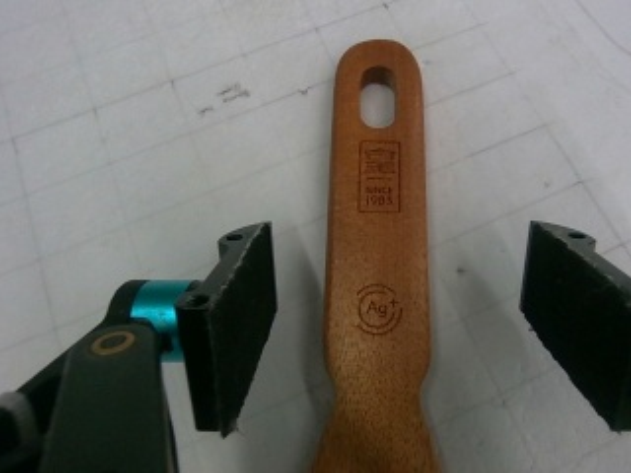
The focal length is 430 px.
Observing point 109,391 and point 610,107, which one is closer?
point 109,391

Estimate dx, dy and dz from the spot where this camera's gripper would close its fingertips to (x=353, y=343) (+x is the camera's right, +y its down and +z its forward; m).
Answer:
(-0.011, 0.018, -0.015)

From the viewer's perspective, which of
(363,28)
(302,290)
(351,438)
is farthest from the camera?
(363,28)

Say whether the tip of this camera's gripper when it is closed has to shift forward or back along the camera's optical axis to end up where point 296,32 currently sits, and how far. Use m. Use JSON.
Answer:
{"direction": "forward", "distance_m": 0.023}

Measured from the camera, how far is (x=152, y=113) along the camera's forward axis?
130 millimetres

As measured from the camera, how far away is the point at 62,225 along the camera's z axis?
0.12 meters

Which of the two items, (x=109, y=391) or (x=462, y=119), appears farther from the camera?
(x=462, y=119)

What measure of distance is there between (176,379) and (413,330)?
0.174 feet

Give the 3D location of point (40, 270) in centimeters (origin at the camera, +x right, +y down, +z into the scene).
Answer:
(-7.2, 0.9, 11.9)

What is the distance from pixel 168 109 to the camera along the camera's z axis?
0.13 m

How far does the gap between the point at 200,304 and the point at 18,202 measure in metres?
0.09

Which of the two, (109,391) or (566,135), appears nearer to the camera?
(109,391)

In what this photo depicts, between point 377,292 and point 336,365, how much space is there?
0.02m

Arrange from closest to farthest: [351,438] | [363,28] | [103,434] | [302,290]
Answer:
[103,434] < [351,438] < [302,290] < [363,28]

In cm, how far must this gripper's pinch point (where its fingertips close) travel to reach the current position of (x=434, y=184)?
2.5

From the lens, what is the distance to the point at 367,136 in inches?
4.36

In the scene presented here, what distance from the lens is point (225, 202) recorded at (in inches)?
4.71

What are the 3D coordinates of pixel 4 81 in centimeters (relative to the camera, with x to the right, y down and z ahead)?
(-9.3, -4.7, 13.8)

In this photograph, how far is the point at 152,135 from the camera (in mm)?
128

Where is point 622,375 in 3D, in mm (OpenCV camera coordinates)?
(46, 21, 60)

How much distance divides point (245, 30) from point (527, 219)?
0.10 m

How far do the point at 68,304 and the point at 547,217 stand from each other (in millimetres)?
127

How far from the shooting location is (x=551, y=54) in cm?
12.4

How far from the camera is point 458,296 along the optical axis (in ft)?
0.35

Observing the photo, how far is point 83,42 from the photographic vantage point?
5.52 inches

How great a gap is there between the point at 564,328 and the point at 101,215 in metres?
0.12

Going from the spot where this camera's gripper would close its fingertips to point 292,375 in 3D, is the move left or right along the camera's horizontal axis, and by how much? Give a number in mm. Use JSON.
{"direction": "left", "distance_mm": 25}
